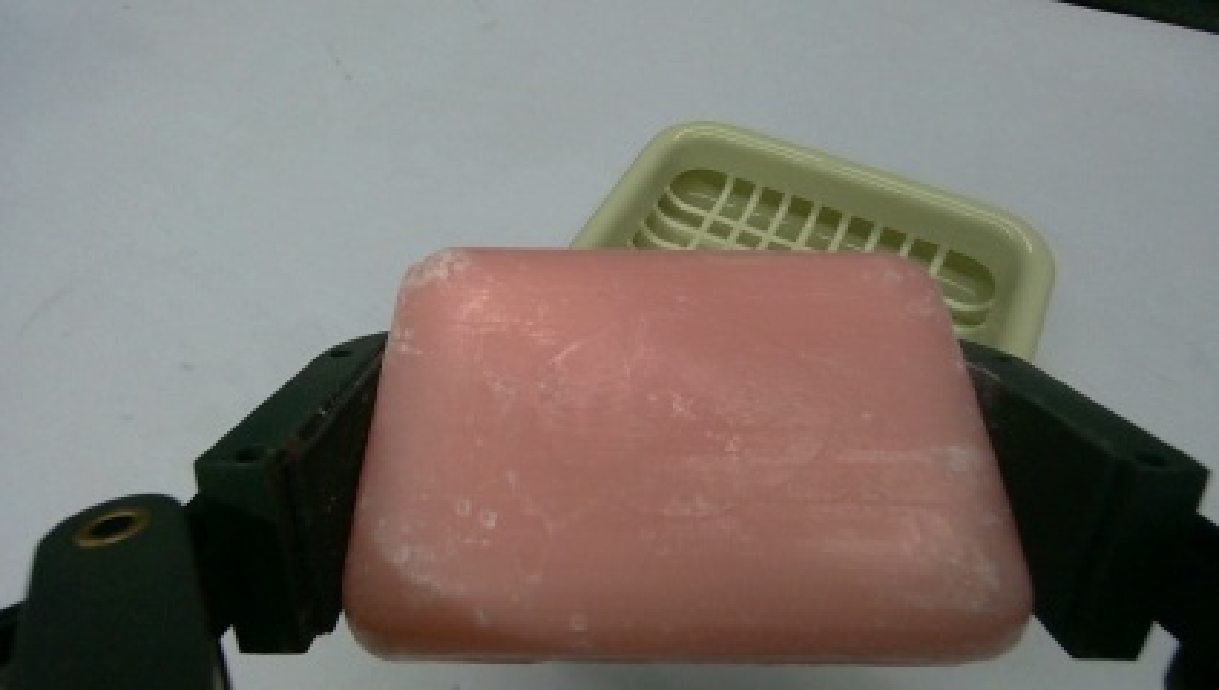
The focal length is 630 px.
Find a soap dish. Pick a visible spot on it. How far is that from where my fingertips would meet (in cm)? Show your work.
Where the fingertips would meet: pixel (657, 381), depth ≈ 11.2 cm
Soap dish: pixel (725, 188), depth ≈ 20.8 cm
Forward = object depth − fingertip depth = 20.8 − 11.2 = 9.6 cm
Right of the fingertips ≈ 3.0 cm
Down from the fingertips ≈ -5.9 cm
Straight-line distance = √(forward² + right² + down²) = √(9.6² + 3.0² + (-5.9)²) = 11.7 cm
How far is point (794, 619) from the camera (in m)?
0.062
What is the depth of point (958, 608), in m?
0.062
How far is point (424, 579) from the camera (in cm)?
6.4
